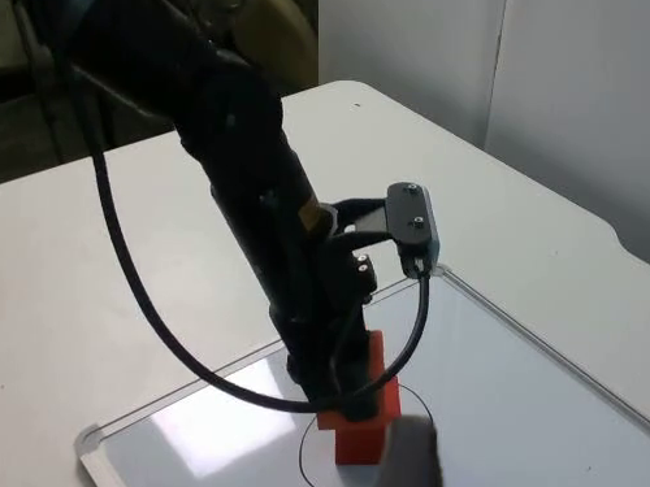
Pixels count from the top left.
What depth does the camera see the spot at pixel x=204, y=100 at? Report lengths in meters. Approx. 0.410 m.
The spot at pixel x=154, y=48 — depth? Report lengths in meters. Approx. 0.387 m.
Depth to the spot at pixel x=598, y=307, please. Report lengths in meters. Approx. 0.784 m.
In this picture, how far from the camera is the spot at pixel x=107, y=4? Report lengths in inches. Approx. 14.5 in.
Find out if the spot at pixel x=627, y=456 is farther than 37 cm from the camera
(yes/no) Yes.
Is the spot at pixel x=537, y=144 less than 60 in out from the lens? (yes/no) Yes.
